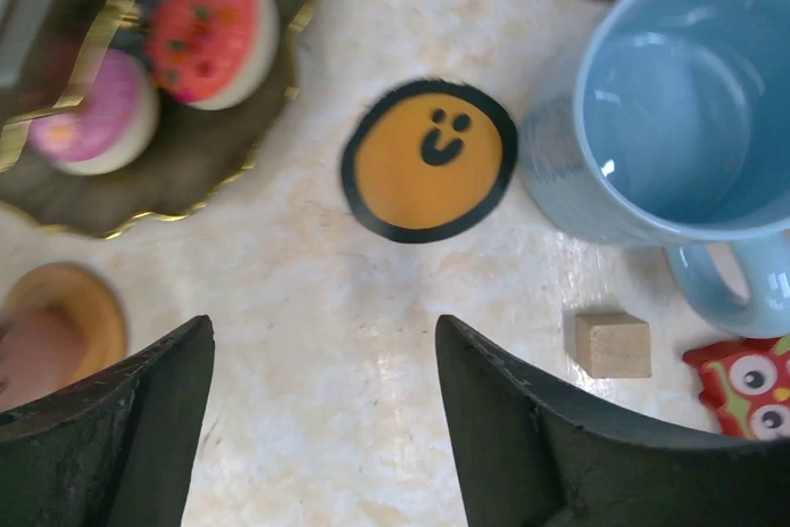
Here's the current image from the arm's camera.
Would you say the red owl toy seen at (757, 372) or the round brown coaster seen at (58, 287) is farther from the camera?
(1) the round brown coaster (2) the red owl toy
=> (1) the round brown coaster
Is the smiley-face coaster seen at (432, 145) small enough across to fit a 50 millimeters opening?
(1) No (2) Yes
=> (1) No
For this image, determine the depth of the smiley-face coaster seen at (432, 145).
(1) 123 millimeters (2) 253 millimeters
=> (2) 253 millimeters
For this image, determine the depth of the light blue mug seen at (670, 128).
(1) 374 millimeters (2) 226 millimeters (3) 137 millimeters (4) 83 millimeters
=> (2) 226 millimeters
